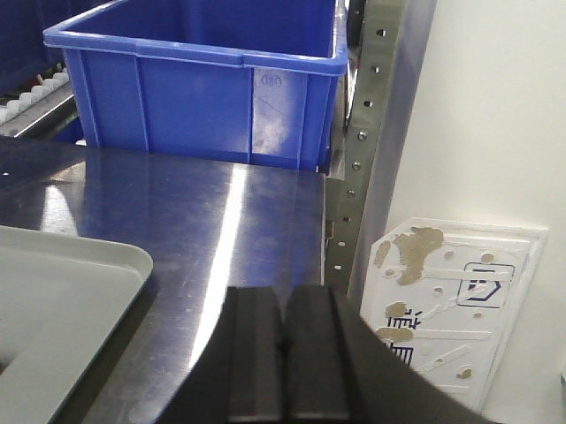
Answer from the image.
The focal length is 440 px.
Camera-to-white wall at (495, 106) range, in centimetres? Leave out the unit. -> 68.7
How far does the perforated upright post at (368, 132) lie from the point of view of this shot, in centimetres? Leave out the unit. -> 68.0
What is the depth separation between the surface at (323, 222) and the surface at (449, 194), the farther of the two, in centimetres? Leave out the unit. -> 31.6
